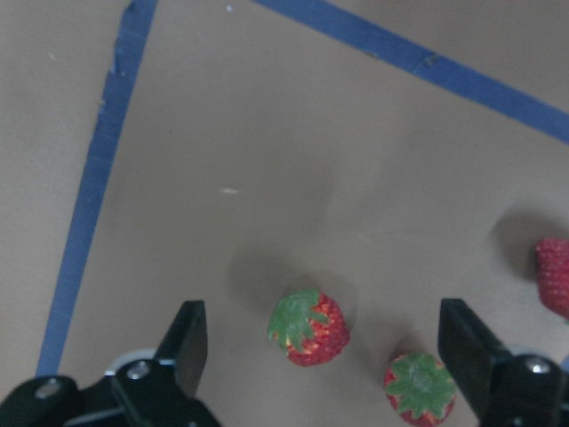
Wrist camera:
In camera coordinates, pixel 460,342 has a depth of 5.0 in.
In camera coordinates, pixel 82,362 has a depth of 7.9 in.
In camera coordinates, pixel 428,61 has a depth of 5.9 in.
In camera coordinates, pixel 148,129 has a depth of 6.2 in.
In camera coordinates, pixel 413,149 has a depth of 6.4 in.
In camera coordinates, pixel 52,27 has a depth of 5.7 in.
